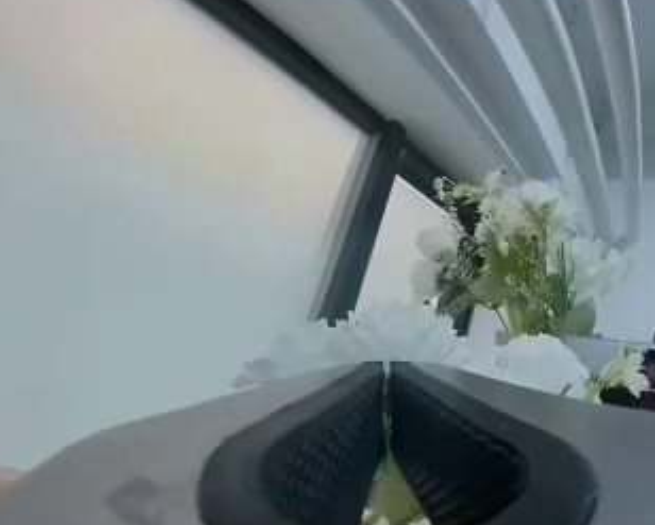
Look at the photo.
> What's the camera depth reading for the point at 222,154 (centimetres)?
about 82.8 cm
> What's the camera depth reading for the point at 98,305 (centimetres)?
about 71.5 cm
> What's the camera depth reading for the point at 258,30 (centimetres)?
about 73.6 cm
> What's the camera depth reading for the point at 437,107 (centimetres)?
about 89.2 cm
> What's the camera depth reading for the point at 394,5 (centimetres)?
about 64.9 cm
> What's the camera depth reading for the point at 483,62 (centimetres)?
about 85.7 cm
